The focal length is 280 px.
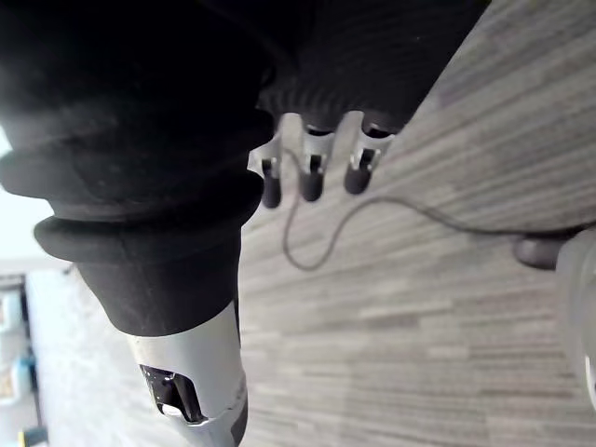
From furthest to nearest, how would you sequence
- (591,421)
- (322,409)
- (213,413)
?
(322,409) > (591,421) > (213,413)

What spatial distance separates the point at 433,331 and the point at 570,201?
0.333 m

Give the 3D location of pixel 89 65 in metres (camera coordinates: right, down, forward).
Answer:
(-0.025, -0.022, 0.035)

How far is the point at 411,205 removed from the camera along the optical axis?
2.009 ft

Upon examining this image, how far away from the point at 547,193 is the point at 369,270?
1.179 feet

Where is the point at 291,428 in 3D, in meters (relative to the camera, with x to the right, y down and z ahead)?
(0.003, 0.619, 0.923)

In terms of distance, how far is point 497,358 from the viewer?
528mm

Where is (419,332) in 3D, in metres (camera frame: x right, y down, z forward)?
(0.282, 0.208, 0.622)

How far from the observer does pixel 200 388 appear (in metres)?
0.065

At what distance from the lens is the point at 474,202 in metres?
0.532

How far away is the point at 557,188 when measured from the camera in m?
0.455

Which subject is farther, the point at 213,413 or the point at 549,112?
the point at 549,112

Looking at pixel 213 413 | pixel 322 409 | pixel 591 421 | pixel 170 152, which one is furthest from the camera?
pixel 322 409

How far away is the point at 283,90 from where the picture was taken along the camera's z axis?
0.065 meters

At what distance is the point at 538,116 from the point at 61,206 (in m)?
0.642

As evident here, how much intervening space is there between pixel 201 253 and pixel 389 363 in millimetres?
732

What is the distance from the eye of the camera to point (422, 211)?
59.8 centimetres

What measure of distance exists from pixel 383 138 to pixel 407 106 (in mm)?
34

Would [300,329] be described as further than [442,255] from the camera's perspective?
Yes

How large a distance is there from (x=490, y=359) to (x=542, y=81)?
0.497 metres

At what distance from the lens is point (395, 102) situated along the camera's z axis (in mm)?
74

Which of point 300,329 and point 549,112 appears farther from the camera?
point 300,329

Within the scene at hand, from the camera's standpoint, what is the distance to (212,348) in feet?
0.214
